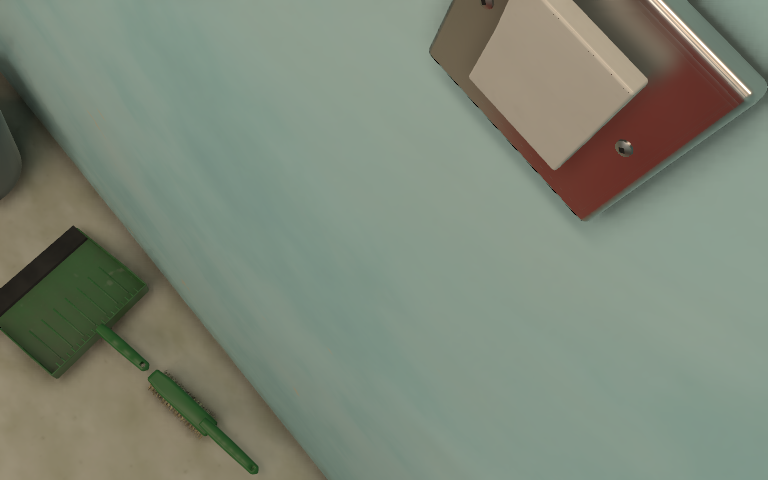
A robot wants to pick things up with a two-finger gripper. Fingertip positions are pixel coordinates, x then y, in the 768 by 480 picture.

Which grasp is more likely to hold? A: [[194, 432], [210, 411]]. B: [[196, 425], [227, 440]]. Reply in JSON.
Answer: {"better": "A", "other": "too_narrow"}

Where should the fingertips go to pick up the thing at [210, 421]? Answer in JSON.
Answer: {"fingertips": [[193, 434], [214, 412]]}

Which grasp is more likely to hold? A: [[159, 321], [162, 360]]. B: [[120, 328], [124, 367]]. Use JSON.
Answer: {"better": "B", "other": "misses"}

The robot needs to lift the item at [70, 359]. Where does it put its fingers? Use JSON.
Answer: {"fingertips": [[111, 353], [118, 329]]}

